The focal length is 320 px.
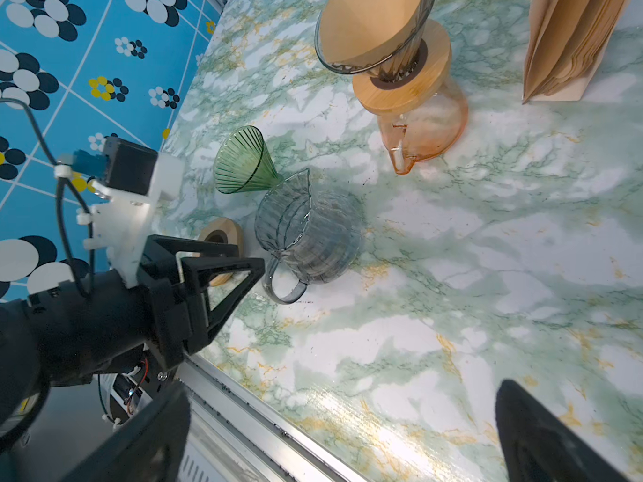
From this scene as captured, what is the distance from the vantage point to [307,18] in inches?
22.38

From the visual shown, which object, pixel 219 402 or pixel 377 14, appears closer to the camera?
pixel 377 14

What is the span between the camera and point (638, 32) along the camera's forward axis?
269 mm

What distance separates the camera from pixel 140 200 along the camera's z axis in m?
0.222

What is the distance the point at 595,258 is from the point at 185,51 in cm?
93.6

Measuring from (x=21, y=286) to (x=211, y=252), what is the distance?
61.6 centimetres

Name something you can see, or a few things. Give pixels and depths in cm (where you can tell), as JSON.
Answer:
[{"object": "brown paper coffee filter", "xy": [372, 9], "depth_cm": 27.2}, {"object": "wooden collar", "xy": [406, 90], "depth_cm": 27.9}, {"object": "dark glass dripper", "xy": [399, 62]}]

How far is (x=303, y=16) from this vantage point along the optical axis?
577 mm

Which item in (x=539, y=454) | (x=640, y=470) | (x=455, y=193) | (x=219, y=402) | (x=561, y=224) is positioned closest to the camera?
(x=539, y=454)

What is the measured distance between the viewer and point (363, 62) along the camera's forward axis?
0.239 m

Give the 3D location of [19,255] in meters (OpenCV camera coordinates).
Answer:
(-0.591, 0.024, 0.662)

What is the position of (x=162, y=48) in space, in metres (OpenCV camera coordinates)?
(-0.387, -0.443, 0.765)

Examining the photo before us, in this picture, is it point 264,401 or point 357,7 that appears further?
point 264,401

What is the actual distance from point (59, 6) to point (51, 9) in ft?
0.045

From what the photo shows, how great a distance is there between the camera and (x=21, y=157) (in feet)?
2.061

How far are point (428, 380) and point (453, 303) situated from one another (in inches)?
2.86

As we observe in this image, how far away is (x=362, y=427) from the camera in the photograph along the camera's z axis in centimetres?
32.5

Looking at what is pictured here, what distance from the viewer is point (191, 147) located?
668mm
